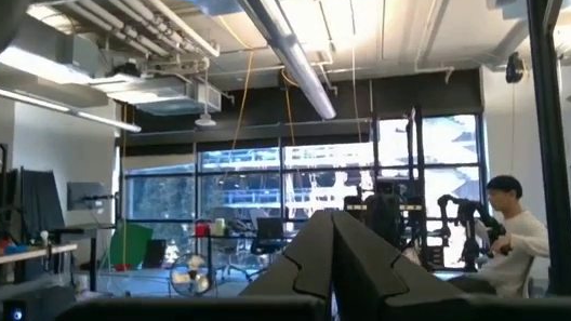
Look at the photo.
I'm wondering how far pixel column 177, row 249 is from pixel column 188, row 203.
[A] 0.72 m
[B] 0.40 m
Answer:
A
how far is pixel column 57, row 22 from pixel column 380, row 10 in real life
[A] 3.38 m
[B] 1.86 m
Answer:
A
Estimate how far from the lens pixel column 492, row 31 is.
[A] 6.79 m
[B] 20.31 m
[C] 3.93 m
[D] 11.74 m
Answer:
C
How far off is pixel column 400, row 138 from whoever took this picture?
[A] 5.00 m
[B] 3.15 m
Answer:
A
